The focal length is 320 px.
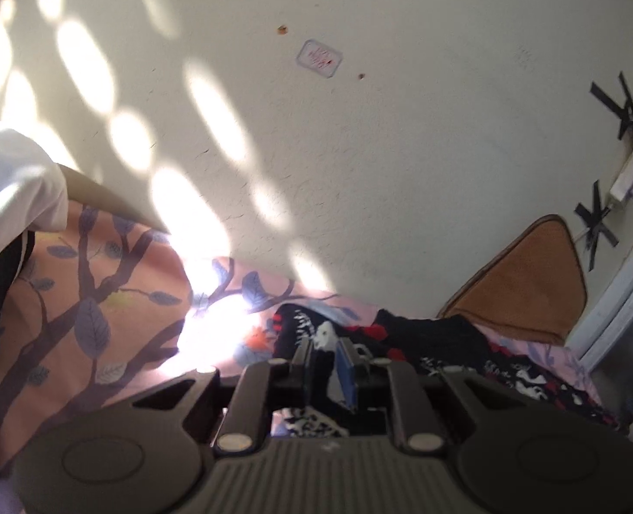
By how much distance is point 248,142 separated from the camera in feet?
0.82

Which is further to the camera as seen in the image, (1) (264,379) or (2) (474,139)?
(2) (474,139)

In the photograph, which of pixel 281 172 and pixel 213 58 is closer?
pixel 213 58

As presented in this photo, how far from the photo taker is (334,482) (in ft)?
0.15

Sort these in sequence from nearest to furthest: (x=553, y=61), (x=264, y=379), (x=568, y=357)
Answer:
(x=264, y=379), (x=553, y=61), (x=568, y=357)

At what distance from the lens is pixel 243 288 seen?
0.27m

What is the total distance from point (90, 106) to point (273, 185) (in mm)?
184

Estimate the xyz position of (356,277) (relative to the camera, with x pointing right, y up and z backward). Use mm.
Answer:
(43, -22, -343)

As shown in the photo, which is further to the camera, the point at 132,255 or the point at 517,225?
the point at 517,225

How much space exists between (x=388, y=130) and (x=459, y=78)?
9.0cm

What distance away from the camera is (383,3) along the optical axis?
20.0cm

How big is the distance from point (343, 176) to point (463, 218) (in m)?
0.15

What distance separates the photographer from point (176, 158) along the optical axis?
244mm

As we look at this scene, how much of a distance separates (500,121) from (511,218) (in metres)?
0.12

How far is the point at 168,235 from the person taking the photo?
270mm

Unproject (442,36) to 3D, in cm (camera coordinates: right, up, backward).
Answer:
(10.9, 19.8, -22.0)

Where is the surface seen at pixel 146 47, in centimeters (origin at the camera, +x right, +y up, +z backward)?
(-13.6, 16.6, -18.8)

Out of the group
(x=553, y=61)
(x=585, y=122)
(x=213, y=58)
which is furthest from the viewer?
(x=585, y=122)

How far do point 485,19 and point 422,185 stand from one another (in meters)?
0.19

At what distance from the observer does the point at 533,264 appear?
0.37 metres

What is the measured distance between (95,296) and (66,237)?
79mm

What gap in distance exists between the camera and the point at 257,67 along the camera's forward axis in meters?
0.22

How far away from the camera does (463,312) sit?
39.3cm
